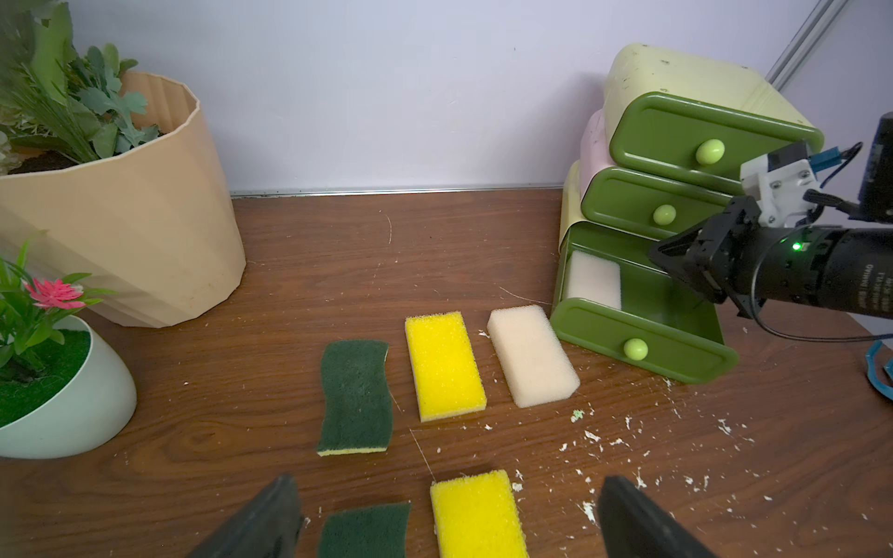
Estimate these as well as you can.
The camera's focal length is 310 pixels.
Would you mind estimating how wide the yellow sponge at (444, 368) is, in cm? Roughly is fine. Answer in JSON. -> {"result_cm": 7}
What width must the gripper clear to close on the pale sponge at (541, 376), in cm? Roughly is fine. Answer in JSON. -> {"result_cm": 8}
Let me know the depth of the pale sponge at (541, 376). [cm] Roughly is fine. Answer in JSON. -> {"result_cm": 34}
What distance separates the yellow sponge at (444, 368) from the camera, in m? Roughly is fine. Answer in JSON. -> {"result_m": 0.34}
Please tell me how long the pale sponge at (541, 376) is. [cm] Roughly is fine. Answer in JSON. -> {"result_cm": 11}
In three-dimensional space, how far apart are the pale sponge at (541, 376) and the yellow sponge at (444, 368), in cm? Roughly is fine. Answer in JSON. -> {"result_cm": 11}
